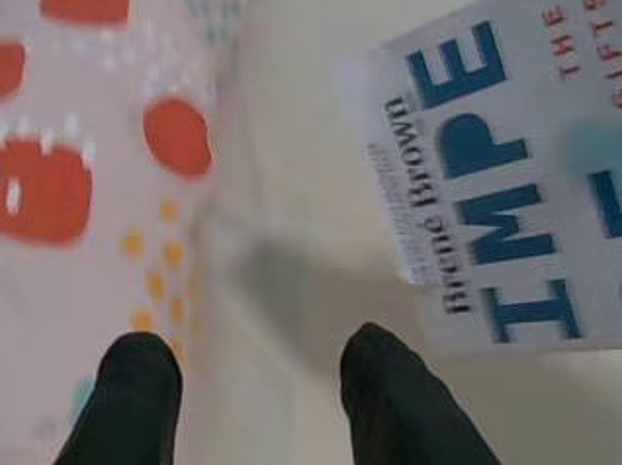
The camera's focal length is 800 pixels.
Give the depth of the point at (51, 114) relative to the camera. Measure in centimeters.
43.6 cm
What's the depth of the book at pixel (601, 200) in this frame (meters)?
0.330 m
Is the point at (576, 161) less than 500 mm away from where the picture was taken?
yep
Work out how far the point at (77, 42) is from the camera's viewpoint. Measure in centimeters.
47.3 cm
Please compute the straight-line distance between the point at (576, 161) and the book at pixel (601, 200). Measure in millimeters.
18 mm
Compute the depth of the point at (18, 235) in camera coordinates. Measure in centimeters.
38.9 cm
